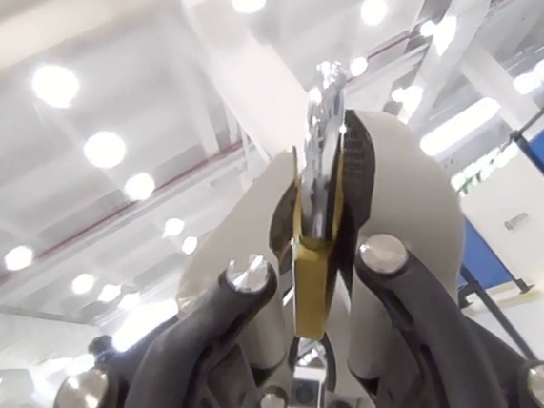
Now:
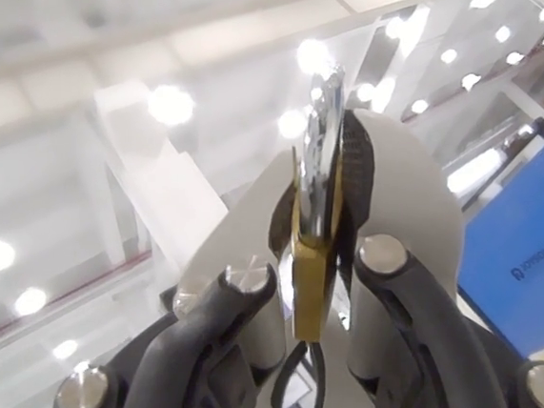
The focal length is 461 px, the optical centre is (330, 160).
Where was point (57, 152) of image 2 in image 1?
[150, 48]
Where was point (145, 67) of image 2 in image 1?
out of view
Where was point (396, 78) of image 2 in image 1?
out of view
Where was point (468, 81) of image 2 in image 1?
out of view
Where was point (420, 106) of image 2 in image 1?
out of view
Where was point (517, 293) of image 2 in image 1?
out of view
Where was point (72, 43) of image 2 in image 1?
out of view
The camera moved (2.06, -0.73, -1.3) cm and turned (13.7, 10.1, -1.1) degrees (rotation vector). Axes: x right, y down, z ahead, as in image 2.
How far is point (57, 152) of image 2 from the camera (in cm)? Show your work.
Match in image 1: (150, 48)
Lens distortion: small
Corrected for the turn = (150, 48) rotated by (-13.7, -10.1, 1.1) degrees = (57, 151)
Parallax in y = 151 - 152 = -1 px, too small to triangulate
Depth by eye ~ 423.6 cm
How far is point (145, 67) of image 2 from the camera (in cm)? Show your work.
Match in image 1: out of view, so can't triangulate
Depth by eye ~ 397.1 cm
